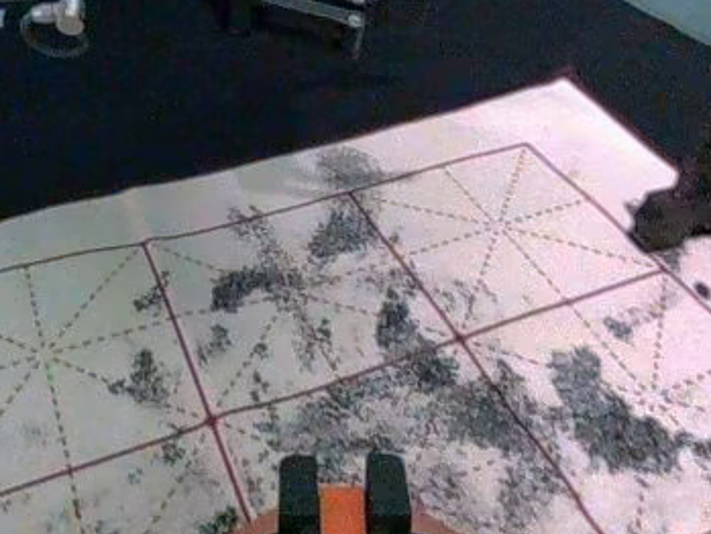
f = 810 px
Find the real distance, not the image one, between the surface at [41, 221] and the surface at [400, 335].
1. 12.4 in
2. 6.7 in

2.

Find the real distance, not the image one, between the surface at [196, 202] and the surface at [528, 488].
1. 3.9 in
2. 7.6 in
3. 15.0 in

2.

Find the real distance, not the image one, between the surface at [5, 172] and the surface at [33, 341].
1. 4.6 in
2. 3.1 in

1.

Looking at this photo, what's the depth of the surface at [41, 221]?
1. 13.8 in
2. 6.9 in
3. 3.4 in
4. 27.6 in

1.

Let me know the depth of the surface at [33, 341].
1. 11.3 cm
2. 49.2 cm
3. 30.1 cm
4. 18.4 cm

3.

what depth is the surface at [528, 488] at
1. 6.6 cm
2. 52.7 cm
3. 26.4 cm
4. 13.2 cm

3.

